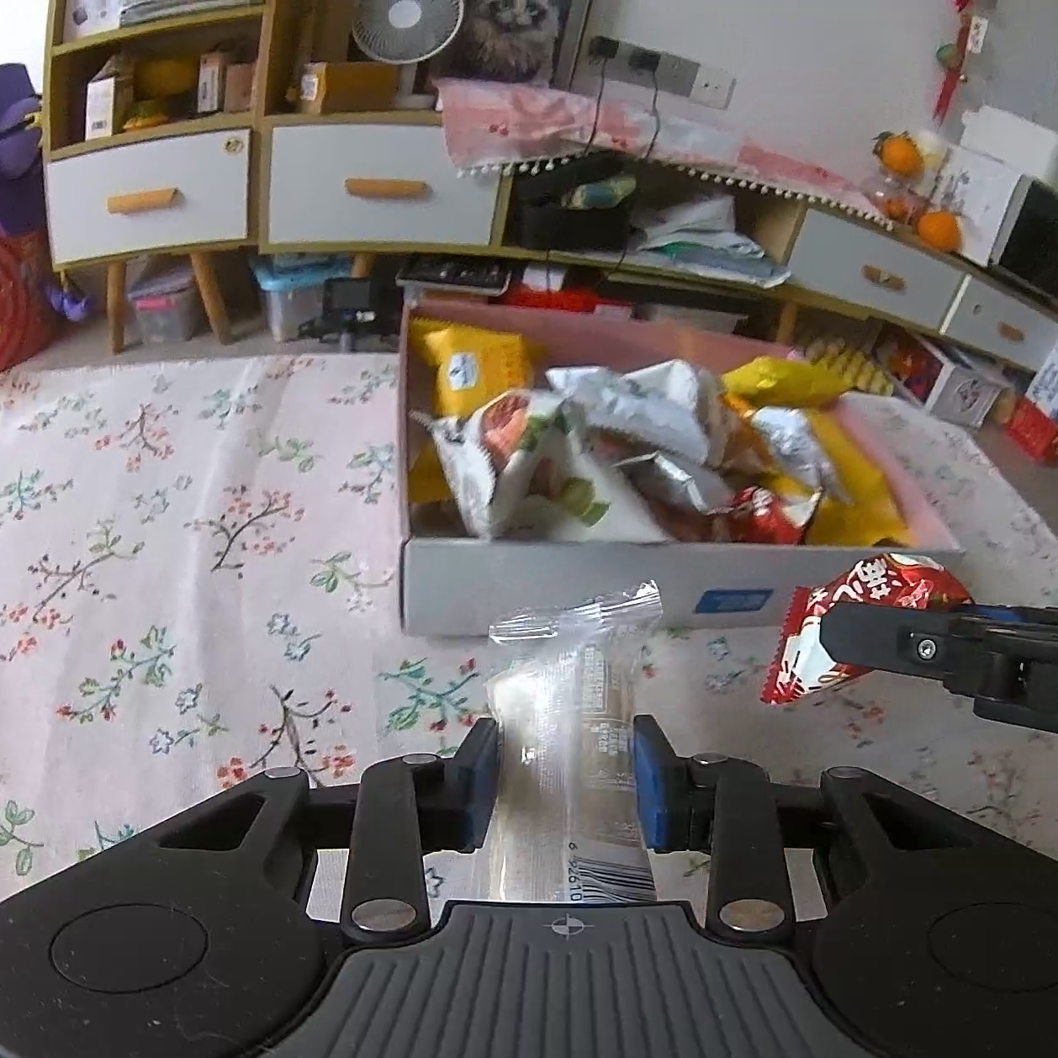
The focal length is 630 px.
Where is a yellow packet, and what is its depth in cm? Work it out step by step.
Pixel: (477, 362)
Opposite edges: (437, 374), (531, 356)
Size in the image = √((531 − 437)² + (374 − 356)²) = 96 px
Actual size ≈ 4.4 cm
Depth = focal length × actual size ÷ size in the image = 630 × 4.4 ÷ 96 = 28.9 cm
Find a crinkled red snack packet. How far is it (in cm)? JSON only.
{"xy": [888, 579], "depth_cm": 17.0}
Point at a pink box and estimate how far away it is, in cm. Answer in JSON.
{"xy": [458, 586], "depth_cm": 20.1}
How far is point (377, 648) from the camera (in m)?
0.214
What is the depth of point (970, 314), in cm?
114.0
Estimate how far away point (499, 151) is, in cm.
77.0
